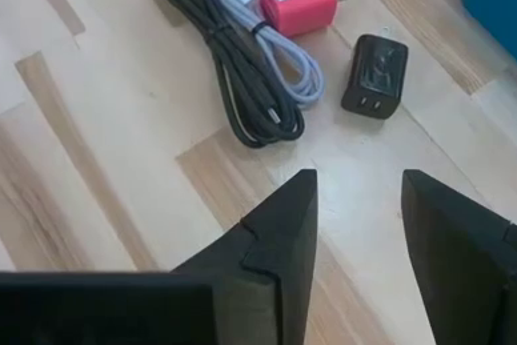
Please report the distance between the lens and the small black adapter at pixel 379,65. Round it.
~25 centimeters.

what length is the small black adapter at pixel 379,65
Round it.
~5 centimeters.

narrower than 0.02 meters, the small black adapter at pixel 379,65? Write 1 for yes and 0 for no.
0

